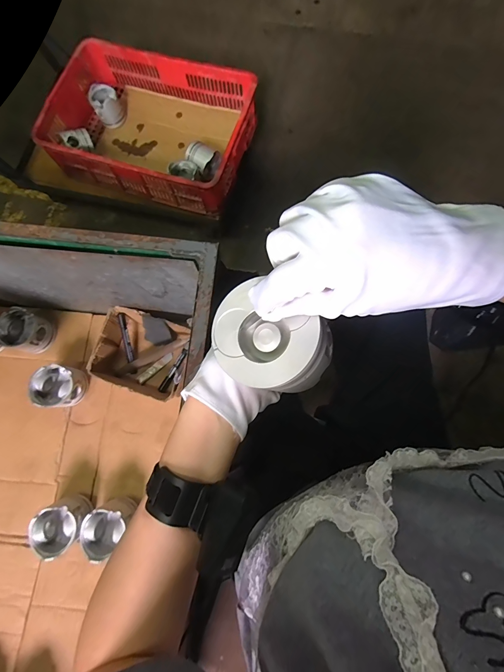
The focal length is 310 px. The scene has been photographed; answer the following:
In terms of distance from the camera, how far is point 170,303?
25.75 inches

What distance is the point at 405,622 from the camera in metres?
0.14

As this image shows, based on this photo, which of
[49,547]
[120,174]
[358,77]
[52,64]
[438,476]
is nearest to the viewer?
[438,476]

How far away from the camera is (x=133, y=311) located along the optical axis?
0.71 m

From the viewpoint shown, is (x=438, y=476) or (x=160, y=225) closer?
(x=438, y=476)

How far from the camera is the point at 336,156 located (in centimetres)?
133.5

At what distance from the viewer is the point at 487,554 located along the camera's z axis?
16.8 cm

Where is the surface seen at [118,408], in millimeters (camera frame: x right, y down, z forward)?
(-323, 176, 749)

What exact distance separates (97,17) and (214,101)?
804mm

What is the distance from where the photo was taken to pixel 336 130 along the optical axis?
4.283ft

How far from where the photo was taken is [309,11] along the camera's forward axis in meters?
1.35

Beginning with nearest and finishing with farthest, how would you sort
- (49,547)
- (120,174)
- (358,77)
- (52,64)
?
(49,547) < (120,174) < (52,64) < (358,77)

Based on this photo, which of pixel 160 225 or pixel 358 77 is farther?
pixel 358 77

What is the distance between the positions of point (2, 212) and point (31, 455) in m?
0.96

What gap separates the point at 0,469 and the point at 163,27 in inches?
71.97

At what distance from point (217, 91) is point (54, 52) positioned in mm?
570

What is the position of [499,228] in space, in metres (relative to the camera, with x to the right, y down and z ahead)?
(0.141, -0.061, 0.177)

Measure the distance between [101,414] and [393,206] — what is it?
2.509ft

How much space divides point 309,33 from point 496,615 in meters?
1.81

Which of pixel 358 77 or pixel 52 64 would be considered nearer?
pixel 52 64

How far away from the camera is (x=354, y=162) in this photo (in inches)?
52.26

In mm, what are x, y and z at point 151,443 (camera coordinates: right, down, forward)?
(-240, 256, 737)

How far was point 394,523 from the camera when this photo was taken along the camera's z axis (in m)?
0.19
